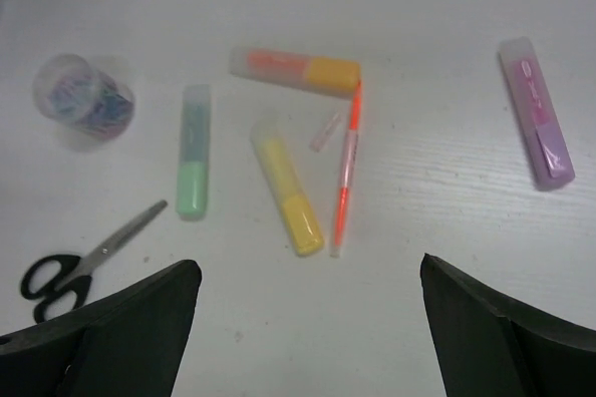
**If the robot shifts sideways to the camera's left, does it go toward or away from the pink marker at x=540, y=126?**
away from

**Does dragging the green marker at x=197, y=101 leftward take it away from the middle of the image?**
yes

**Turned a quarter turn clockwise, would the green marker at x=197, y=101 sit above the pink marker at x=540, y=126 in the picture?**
yes

